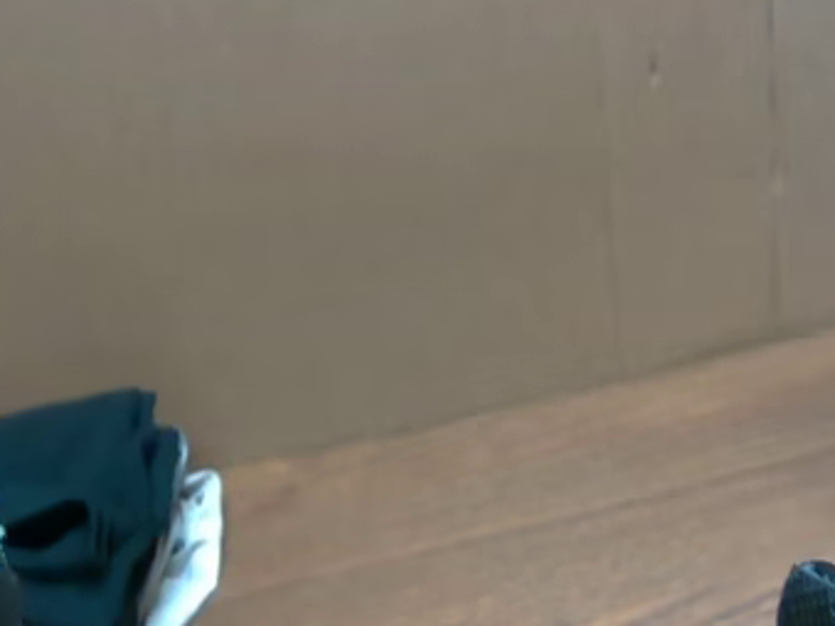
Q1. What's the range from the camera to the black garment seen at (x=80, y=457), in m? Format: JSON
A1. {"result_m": 0.493}

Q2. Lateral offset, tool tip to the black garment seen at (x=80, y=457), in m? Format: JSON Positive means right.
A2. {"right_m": -0.199}

